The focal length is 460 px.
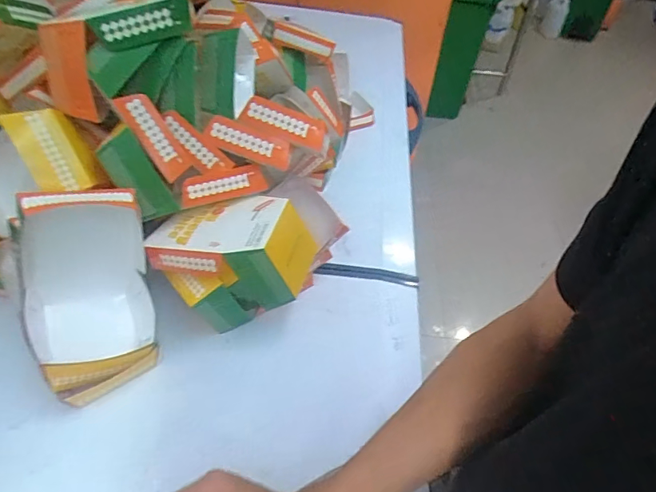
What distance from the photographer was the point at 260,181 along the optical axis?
577 mm

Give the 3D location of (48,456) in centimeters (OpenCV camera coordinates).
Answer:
(-31.1, 23.5, 52.4)

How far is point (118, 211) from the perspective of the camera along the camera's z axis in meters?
0.502

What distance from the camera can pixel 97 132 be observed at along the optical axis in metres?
0.596

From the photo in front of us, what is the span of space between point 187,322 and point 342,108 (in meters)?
0.482

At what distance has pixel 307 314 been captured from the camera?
2.190ft

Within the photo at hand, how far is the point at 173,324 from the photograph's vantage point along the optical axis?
1.993 feet

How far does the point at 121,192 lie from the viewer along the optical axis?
0.503m

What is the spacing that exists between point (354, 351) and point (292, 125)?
31.4 centimetres

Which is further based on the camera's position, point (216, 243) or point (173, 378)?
point (173, 378)

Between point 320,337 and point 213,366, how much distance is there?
147mm

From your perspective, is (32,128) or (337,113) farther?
(337,113)

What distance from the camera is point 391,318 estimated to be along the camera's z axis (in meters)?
0.674

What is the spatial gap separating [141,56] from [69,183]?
160mm

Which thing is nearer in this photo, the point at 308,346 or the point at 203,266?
the point at 203,266

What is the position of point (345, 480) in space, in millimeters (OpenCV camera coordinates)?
(14, 181, 354)

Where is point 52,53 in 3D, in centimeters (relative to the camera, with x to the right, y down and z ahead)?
(-28.7, -20.1, 49.0)

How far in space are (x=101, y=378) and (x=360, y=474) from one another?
0.324 metres

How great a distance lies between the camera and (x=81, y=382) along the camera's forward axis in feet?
1.677

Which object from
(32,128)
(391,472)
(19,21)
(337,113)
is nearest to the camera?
(391,472)

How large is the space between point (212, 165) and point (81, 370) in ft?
0.869

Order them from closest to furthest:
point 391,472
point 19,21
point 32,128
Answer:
1. point 391,472
2. point 32,128
3. point 19,21

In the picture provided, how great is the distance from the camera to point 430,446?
370 mm
